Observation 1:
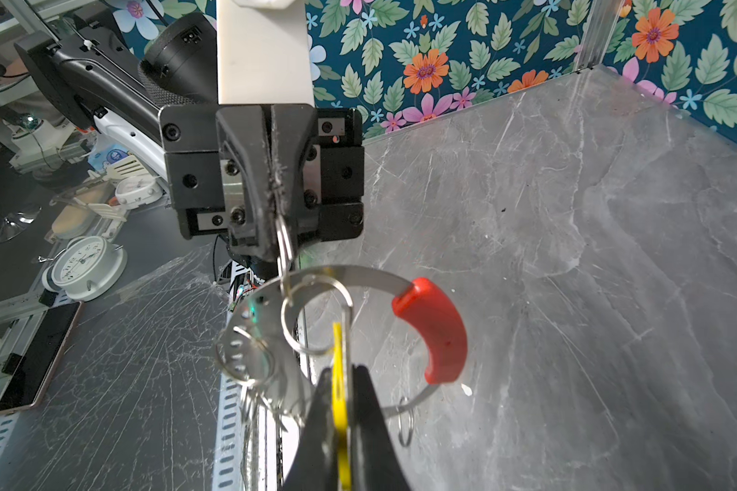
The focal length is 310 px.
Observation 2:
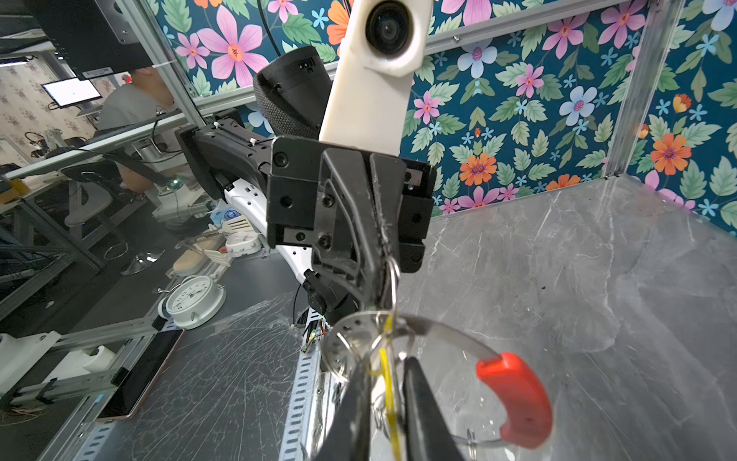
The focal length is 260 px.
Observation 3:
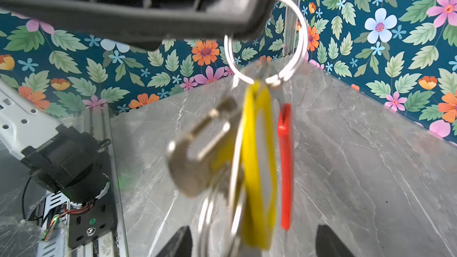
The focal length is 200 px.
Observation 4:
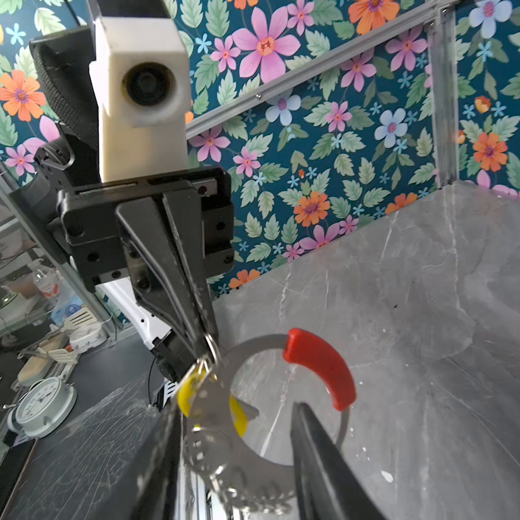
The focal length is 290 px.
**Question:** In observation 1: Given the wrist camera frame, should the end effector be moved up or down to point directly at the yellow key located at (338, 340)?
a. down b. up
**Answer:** b.

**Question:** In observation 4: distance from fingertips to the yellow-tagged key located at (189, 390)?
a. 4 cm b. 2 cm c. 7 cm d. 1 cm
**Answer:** a.

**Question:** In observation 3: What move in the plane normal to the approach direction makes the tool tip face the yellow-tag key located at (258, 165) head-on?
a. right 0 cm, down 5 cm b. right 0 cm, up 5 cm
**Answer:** b.

